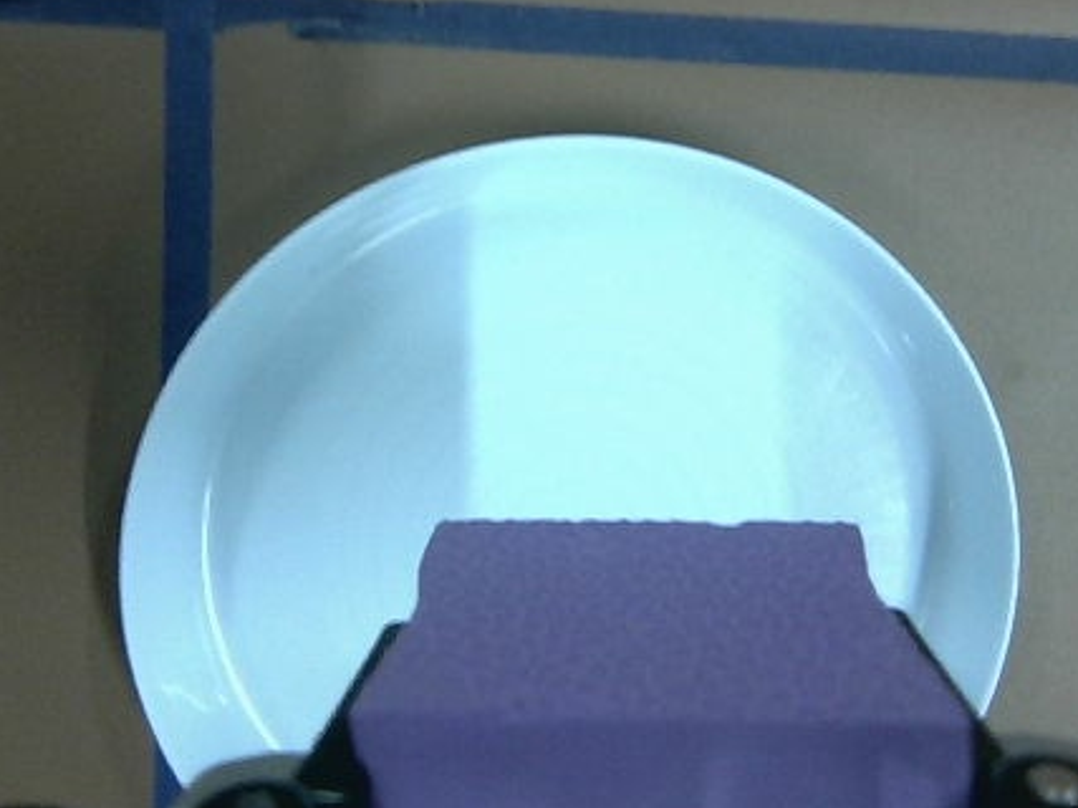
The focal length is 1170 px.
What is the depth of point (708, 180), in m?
0.243
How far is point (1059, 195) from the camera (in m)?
0.256
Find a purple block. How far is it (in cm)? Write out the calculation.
Position in the image: (599, 690)
Edges: (364, 689), (950, 689)
Size in pixels = 950 - 364 = 586 px
Actual size ≈ 6.1 cm
Depth = focal length × actual size / size in pixels = 1170 × 6.1 / 586 = 12.2 cm
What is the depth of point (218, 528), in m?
0.252
